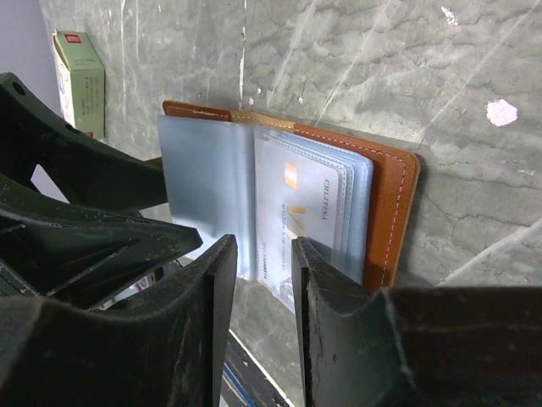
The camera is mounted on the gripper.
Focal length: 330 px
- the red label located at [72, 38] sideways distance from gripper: left 8.1 inches
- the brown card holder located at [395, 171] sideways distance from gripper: right 1.7 inches
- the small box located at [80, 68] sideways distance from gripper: left 7.5 inches
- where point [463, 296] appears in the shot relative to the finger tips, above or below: below
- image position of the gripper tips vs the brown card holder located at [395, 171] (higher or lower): lower
